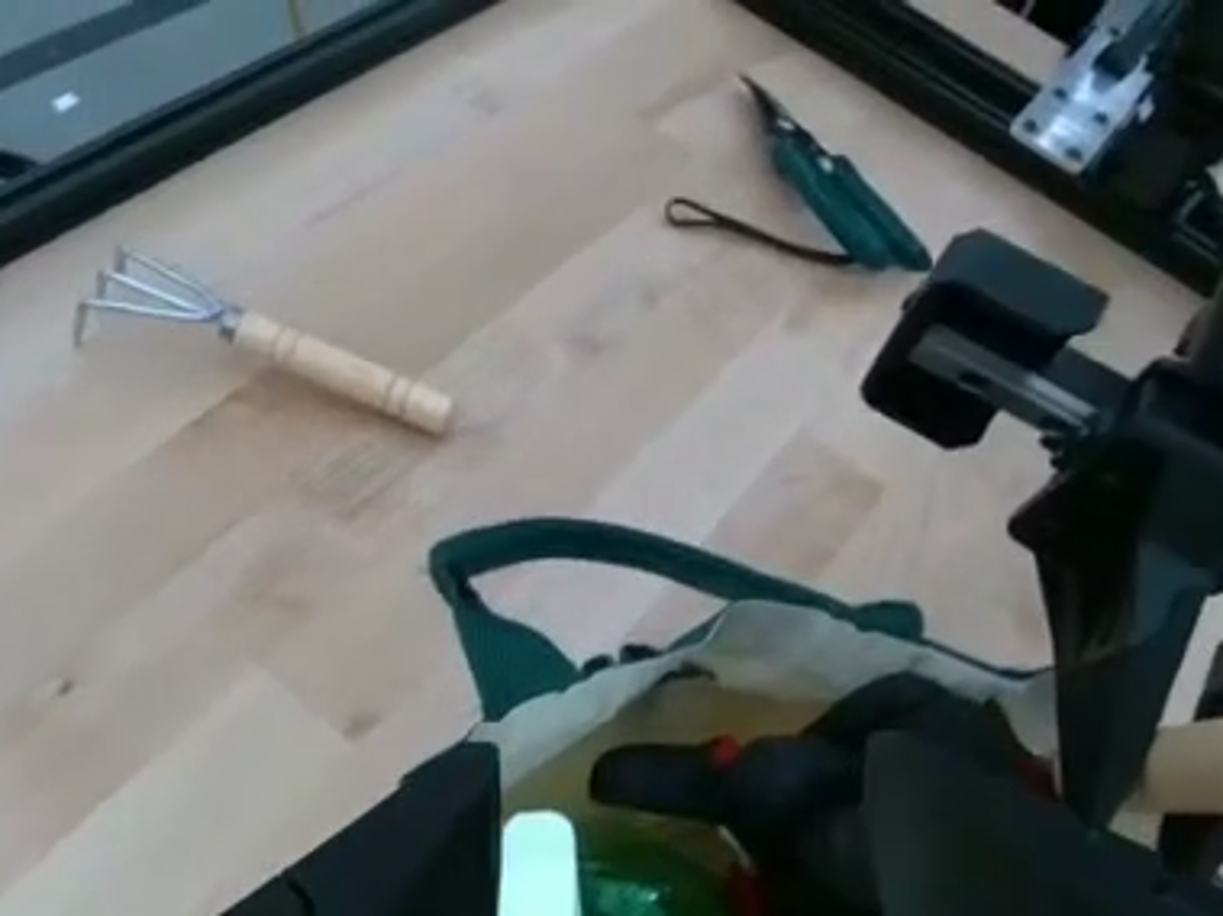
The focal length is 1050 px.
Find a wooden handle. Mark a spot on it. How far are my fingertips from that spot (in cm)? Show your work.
Where the fingertips would meet: at (676, 773), depth ≈ 11.0 cm
Wooden handle: at (317, 359), depth ≈ 42.5 cm
Forward = object depth - fingertip depth = 42.5 - 11.0 = 31.5 cm
Right of the fingertips ≈ -11.7 cm
Down from the fingertips ≈ -11.3 cm
Distance = √(forward² + right² + down²) = √(31.5² + (-11.7)² + (-11.3)²) = 35.5 cm
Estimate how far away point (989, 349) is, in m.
0.231
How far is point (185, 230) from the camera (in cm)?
47.1
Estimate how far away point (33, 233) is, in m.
0.442
